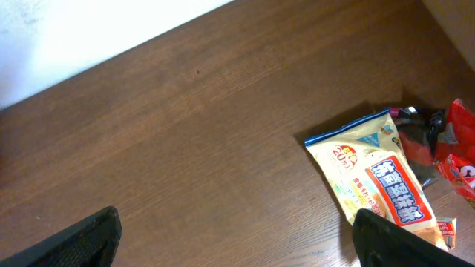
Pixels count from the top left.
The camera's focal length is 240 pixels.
1. Report fingertip-to-yellow packet at (x=375, y=185) range. Measure in centimetres.
31 centimetres.
